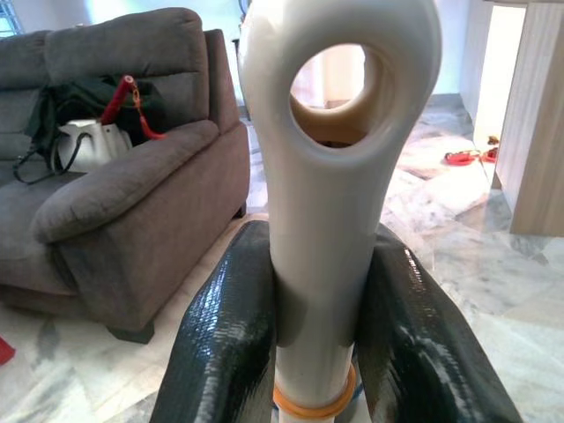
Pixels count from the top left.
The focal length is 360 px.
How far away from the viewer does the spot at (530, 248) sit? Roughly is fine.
Approximately 1300 mm

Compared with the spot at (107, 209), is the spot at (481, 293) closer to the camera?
No

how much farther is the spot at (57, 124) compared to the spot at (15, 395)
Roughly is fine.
Approximately 202 mm

